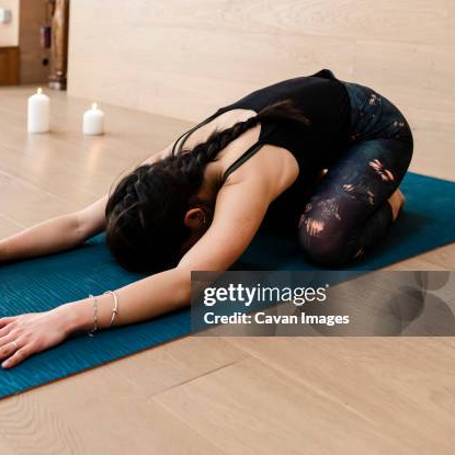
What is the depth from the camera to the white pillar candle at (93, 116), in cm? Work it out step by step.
Opposite edges: (94, 102), (92, 135)
Real size across the line of sight ~ 15.9 cm
Size in pixels = sqrt((94 - 92)**2 + (135 - 102)**2) = 33 px
Focal length ~ 700 px
Distance from the camera = focal length * real size / size in pixels = 700 * 15.9 / 33 = 337.3 cm
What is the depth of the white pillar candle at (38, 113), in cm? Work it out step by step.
Opposite edges: (38, 87), (38, 133)
Real size across the line of sight ~ 21.8 cm
Size in pixels = 133 - 87 = 46 px
Distance from the camera = focal length * real size / size in pixels = 700 * 21.8 / 46 = 331.7 cm
